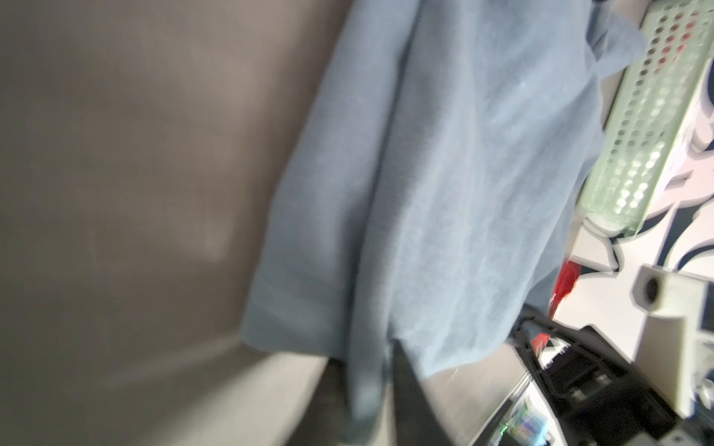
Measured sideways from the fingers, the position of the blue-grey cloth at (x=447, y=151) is 0.027 metres right.
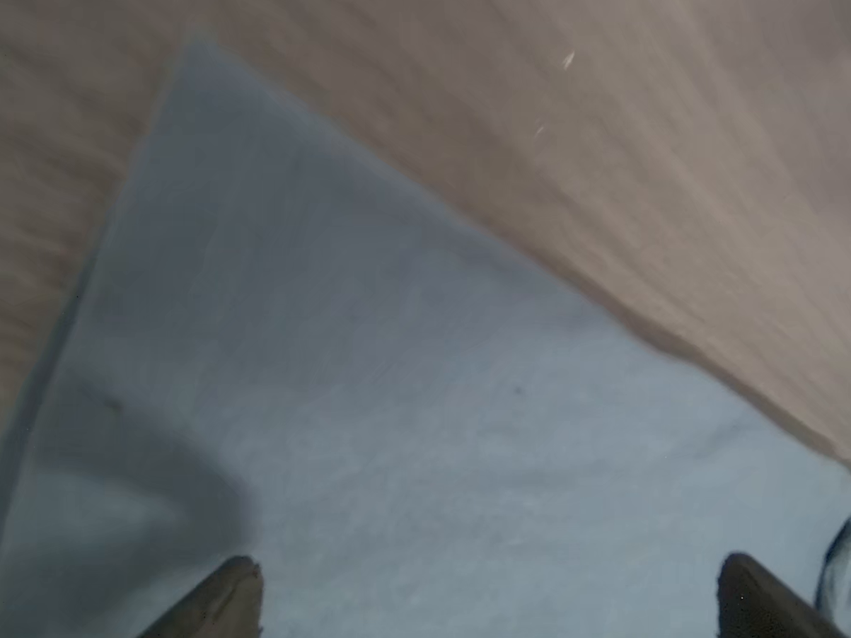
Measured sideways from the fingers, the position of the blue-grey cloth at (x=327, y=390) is 0.035 metres left.
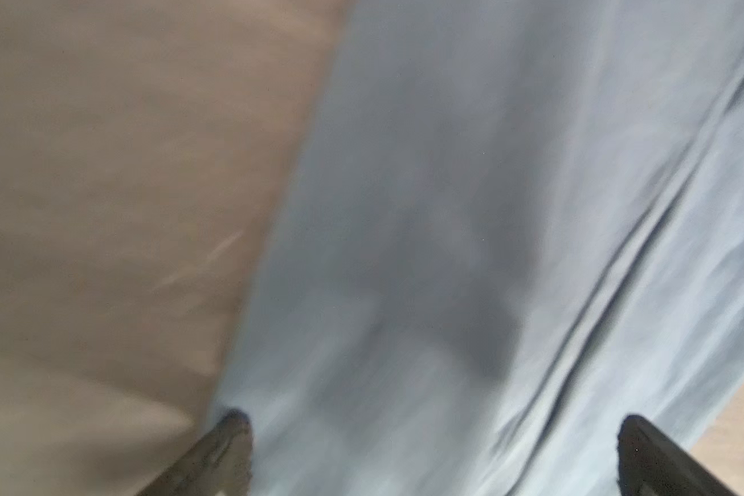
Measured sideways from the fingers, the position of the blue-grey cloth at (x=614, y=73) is 0.053 metres right.
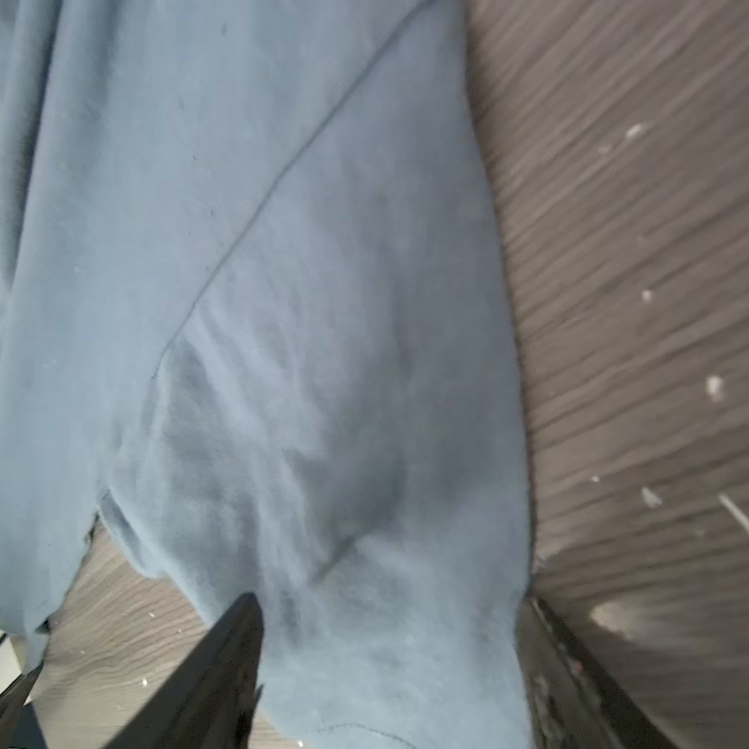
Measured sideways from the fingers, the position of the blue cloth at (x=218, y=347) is 0.053 metres left.
